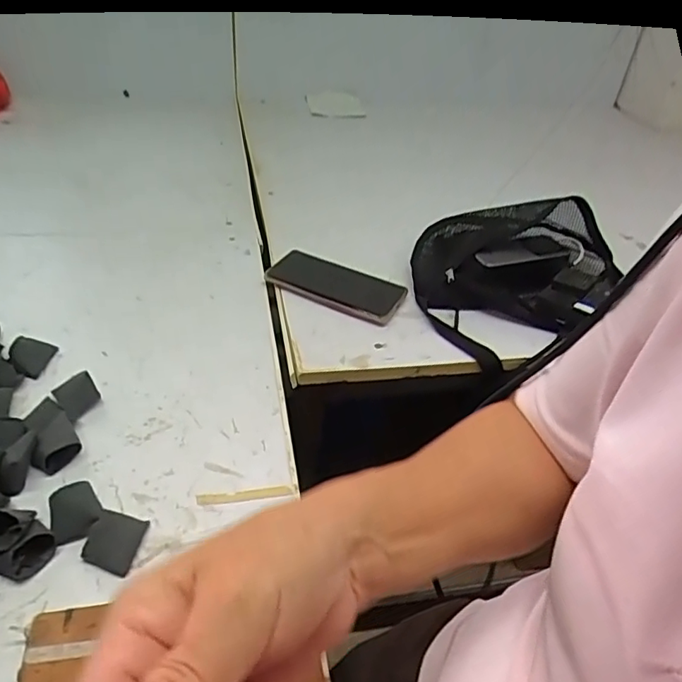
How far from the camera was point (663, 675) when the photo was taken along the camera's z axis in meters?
0.196

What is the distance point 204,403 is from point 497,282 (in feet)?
1.212

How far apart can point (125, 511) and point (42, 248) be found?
1.548 ft

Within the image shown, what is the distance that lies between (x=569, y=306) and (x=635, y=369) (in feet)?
1.402

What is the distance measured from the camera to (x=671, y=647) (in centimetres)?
19.5

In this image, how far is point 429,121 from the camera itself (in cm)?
117.1

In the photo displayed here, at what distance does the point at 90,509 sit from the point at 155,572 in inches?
10.51

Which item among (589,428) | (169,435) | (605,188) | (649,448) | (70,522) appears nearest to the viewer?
(649,448)

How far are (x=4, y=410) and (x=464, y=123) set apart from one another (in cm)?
109.3

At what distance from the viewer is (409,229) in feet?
3.733

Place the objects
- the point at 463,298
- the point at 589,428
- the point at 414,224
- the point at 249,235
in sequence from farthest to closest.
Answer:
the point at 414,224 > the point at 249,235 > the point at 463,298 > the point at 589,428

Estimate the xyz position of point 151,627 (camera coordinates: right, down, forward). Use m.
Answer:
(-0.057, 0.086, 0.170)

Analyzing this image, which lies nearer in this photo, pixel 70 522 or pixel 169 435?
pixel 70 522

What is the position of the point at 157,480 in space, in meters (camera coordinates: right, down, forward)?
(-0.149, 0.114, 0.459)

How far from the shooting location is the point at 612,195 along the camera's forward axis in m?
1.029

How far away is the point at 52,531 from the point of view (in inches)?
16.12

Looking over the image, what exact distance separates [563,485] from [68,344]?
474 millimetres

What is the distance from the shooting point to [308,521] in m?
0.200

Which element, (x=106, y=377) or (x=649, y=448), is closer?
(x=649, y=448)

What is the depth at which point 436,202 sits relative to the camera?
1.225 m

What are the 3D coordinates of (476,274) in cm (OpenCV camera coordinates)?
(15.9, -7.9, 66.4)

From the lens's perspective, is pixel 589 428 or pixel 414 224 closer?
pixel 589 428

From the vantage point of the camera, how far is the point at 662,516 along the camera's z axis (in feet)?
0.697
